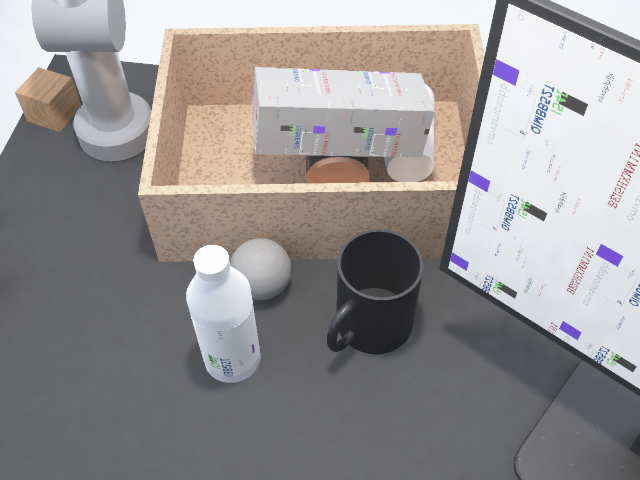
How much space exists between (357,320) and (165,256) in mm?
245

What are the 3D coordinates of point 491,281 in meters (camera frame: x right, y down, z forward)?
(0.153, 0.037, 0.684)

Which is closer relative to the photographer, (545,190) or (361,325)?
(545,190)

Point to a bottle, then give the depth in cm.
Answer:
(223, 316), 68.3 cm

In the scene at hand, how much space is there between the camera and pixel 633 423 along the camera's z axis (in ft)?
2.45

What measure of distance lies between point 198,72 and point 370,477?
54.0cm

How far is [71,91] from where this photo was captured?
992 mm

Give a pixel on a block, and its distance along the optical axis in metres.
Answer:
[48,99], 0.959 metres

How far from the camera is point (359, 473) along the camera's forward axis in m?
0.73

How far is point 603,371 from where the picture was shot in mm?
662

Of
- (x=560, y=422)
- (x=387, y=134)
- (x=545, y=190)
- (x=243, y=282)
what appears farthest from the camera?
(x=387, y=134)

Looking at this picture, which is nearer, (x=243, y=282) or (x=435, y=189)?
(x=243, y=282)

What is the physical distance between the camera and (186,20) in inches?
91.50

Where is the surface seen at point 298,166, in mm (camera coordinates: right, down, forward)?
(-27, -91, 955)

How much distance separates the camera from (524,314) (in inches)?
26.90

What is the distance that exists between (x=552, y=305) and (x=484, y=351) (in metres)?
0.17

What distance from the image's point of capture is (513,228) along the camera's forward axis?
2.020 feet

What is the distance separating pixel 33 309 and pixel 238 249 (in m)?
0.24

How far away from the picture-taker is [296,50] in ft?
3.11
